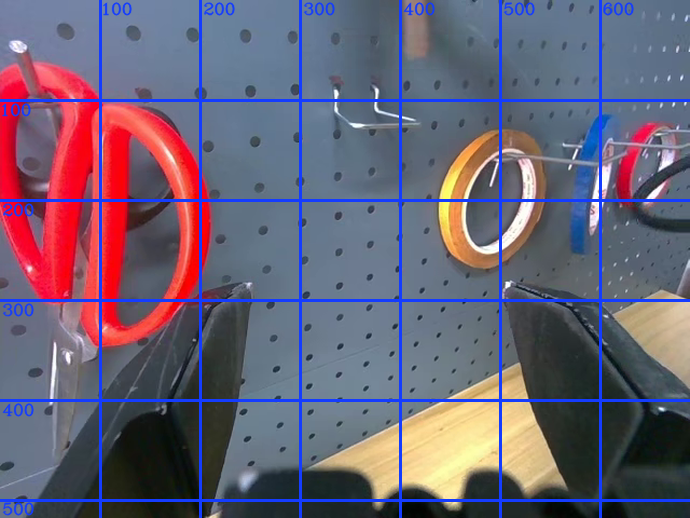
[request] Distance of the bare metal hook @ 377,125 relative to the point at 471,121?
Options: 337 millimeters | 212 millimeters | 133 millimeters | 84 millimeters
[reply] 84 millimeters
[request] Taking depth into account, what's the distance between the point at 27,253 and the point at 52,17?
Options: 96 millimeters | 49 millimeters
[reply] 96 millimeters
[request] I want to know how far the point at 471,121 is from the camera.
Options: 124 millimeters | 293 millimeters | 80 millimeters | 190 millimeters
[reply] 293 millimeters
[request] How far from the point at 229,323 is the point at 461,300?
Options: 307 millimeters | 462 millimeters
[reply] 307 millimeters
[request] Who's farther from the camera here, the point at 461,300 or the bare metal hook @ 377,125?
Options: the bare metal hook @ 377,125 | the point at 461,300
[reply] the point at 461,300
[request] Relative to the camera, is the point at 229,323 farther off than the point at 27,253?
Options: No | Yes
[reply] No
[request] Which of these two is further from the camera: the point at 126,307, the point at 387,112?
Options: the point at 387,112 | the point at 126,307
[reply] the point at 387,112
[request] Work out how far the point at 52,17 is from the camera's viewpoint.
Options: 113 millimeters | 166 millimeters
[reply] 166 millimeters
